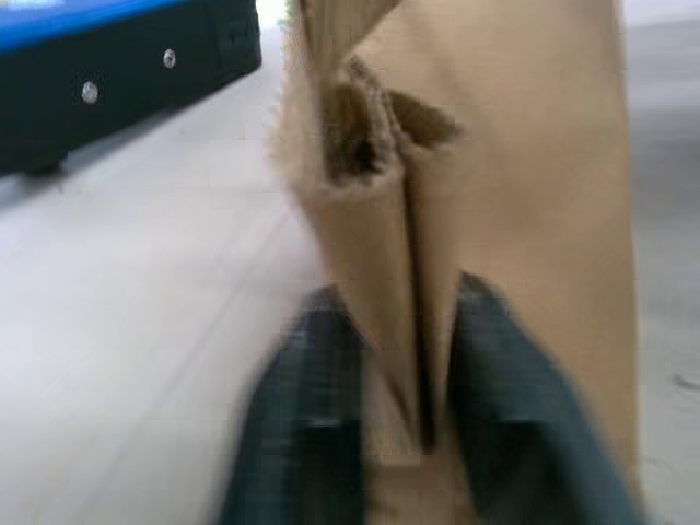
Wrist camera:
> Need depth of the spot at (39, 186) from the camera. Tell me briefly.
Roughly 0.371 m.
> Need depth of the spot at (403, 346) from the camera. Tell me briefly.
Roughly 0.064 m.
> Need depth of the spot at (86, 105) from the camera. Tell me briefly.
Roughly 0.351 m.
> Need depth of the spot at (238, 20) from the camera. Tell me briefly.
Roughly 0.459 m.
> Need depth of the spot at (453, 327) from the camera. Tell me briefly.
Roughly 0.065 m.
> Need depth of the spot at (249, 27) from the camera. Tell me briefly.
Roughly 0.476 m.
